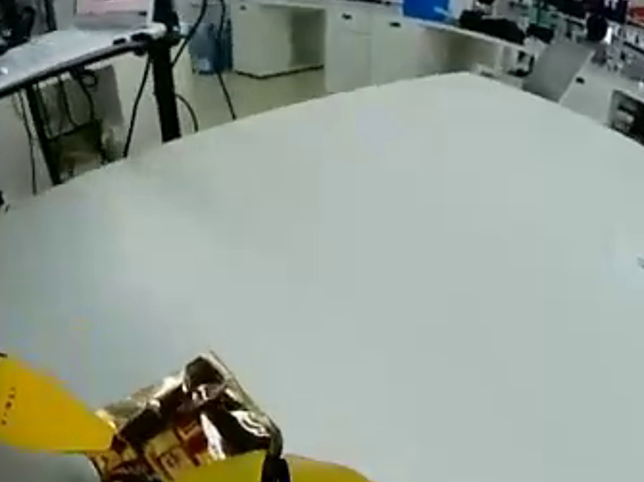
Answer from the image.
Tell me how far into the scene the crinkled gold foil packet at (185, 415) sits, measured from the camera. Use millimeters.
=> 119 mm
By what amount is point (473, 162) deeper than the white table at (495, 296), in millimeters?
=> 184 mm
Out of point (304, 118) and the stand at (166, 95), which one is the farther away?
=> the stand at (166, 95)
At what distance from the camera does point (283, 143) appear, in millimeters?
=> 451 mm
